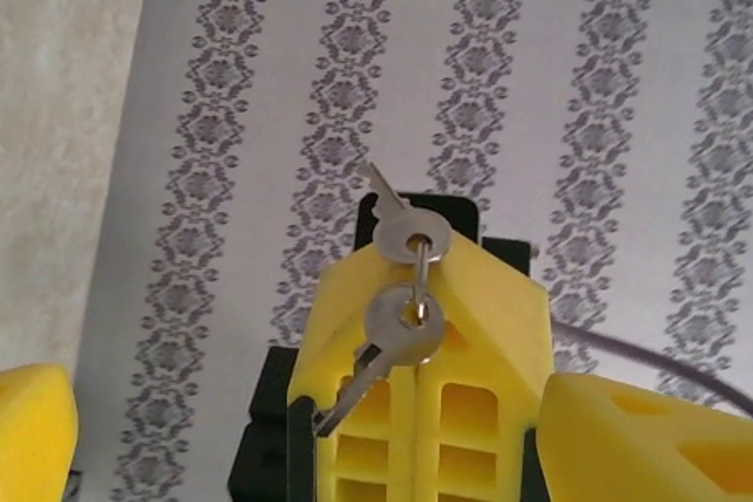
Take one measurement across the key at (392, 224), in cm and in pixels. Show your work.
True span ≈ 1.0 cm
Edge pixels: (376, 246), (408, 204)
Span in pixels = √((408 - 376)² + (246 - 204)²) = 53 px
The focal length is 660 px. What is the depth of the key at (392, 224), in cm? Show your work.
Distance = focal length × true span / span in pixels = 660 × 1.0 / 53 = 12.5 cm
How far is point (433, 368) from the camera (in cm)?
11.6
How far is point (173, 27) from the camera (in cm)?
69.3
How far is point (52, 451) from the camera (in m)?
0.087
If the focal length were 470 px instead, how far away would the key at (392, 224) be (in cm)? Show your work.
Distance = focal length × true span / span in pixels = 470 × 1.0 / 53 = 8.9 cm
